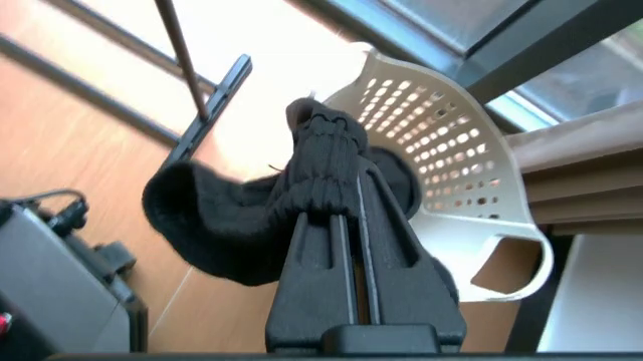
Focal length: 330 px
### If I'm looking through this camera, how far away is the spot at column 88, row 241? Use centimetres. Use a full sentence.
The depth of the spot at column 88, row 241 is 70 cm.

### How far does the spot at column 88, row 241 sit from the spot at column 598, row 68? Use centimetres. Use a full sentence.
The vector from the spot at column 598, row 68 to the spot at column 88, row 241 has a length of 117 cm.

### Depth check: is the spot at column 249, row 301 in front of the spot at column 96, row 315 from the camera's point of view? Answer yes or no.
no

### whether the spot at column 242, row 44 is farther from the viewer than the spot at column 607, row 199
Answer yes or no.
yes

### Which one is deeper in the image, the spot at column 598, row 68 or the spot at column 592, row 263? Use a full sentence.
Of the spot at column 592, row 263 and the spot at column 598, row 68, the camera is farther from the spot at column 592, row 263.

